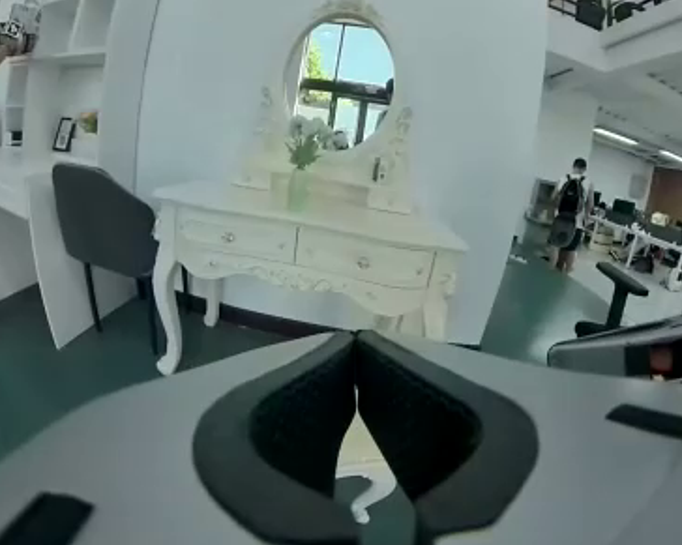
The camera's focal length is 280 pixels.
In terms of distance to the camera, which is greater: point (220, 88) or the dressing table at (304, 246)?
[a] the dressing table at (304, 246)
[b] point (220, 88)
b
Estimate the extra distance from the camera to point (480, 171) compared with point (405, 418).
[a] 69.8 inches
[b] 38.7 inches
b
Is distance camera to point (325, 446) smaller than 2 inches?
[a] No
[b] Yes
a
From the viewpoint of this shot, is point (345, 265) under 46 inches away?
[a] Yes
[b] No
a
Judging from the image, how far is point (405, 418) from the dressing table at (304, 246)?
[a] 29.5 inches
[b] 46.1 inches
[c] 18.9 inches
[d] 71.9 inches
a
